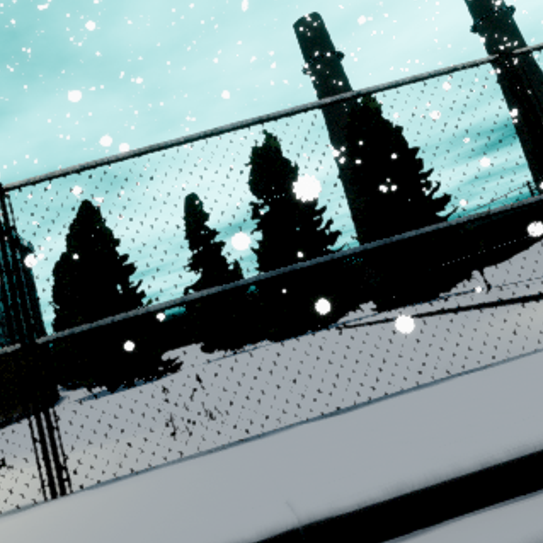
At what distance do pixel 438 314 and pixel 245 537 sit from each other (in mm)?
15936

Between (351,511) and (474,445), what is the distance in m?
0.77

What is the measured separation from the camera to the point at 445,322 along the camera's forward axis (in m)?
14.4

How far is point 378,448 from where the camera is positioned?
12.2 ft

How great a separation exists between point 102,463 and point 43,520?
6.35 feet

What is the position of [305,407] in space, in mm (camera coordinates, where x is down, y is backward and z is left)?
(1426, -6146, -307)

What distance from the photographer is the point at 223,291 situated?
5293 mm

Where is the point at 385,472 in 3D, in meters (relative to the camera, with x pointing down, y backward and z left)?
(1.02, -3.07, -0.55)

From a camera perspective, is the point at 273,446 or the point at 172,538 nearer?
the point at 172,538

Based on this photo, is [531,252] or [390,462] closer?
[390,462]

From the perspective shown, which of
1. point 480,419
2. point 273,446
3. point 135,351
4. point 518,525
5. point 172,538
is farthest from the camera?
point 135,351

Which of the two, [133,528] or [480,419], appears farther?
[480,419]

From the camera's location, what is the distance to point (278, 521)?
279 centimetres

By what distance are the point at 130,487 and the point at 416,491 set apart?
2.55 meters

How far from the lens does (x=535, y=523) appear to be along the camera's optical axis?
265 cm

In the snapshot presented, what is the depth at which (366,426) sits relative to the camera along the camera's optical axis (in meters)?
4.38

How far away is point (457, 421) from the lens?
390 cm

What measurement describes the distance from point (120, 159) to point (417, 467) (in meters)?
3.86

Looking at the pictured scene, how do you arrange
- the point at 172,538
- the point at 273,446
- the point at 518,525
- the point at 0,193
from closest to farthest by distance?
1. the point at 518,525
2. the point at 172,538
3. the point at 273,446
4. the point at 0,193

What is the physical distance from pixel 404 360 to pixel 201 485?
180 inches

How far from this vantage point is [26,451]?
1141 centimetres

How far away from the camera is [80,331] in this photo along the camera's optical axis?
198 inches

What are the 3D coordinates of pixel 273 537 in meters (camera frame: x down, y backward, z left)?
(1.24, -2.76, 0.02)
